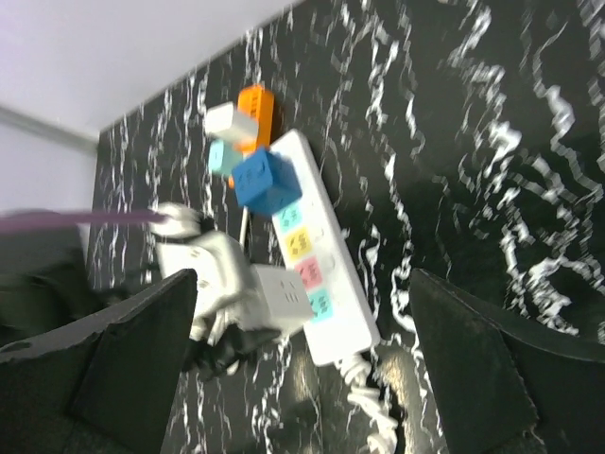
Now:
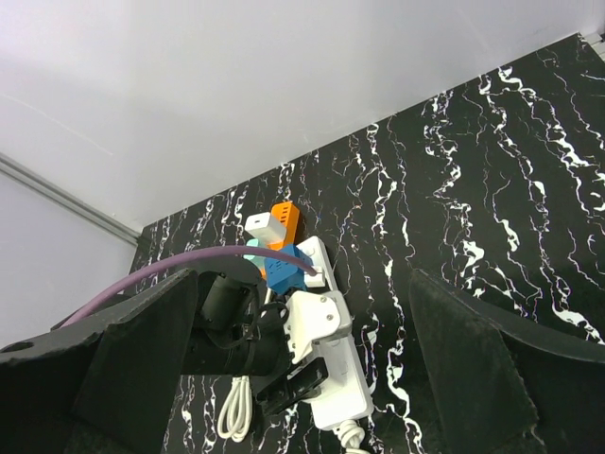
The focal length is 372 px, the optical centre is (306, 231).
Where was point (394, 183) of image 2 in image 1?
[395, 44]
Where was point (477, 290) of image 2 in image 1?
[508, 193]
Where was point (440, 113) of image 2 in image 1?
out of view
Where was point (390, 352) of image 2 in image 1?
[395, 275]
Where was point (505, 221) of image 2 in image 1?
[552, 92]
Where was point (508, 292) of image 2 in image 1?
[551, 193]
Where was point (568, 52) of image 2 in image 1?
out of view
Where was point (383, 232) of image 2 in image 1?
[381, 118]
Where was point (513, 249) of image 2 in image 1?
[564, 131]
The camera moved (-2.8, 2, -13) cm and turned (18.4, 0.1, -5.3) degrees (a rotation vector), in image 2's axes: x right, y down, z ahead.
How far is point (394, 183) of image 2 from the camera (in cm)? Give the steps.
Same point in image 1: (395, 44)
Lens distortion: small
With the camera's turn undone = (395, 44) rotated by (-18.4, -0.1, 5.3) degrees = (396, 185)
Shift in x = 396 − 394 = 2 px, too small to triangulate
Depth by eye ≈ 66.5 cm
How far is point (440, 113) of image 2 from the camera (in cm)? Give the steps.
Same point in image 1: out of view, so can't triangulate
Depth by eye ≈ 69.0 cm
